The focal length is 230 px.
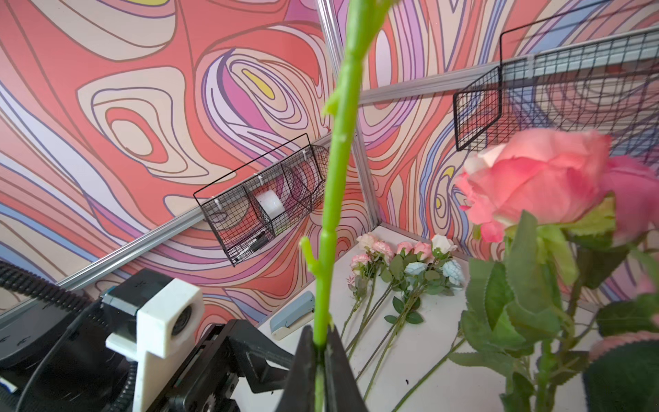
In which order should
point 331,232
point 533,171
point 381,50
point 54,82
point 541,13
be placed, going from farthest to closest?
point 381,50, point 54,82, point 541,13, point 533,171, point 331,232

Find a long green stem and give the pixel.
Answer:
(331, 199)

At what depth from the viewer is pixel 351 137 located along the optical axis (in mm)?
62

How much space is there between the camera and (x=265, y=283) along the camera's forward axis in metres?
0.76

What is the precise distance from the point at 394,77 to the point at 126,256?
0.78 m

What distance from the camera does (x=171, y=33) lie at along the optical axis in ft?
1.63

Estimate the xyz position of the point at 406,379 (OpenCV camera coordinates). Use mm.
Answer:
(181, 333, 471)

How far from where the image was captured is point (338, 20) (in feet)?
2.16

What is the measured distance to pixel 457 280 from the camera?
1.926 ft

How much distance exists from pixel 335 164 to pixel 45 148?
2.109 feet

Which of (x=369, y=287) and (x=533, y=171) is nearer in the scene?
(x=533, y=171)

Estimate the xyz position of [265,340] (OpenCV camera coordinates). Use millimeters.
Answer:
(-47, 114, 208)

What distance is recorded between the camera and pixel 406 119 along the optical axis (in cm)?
65.3

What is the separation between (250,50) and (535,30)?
0.58 metres

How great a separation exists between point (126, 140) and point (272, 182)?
0.34m

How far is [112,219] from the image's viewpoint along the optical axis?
51.2cm

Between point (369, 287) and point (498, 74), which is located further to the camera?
point (369, 287)

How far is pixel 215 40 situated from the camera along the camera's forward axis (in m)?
0.54
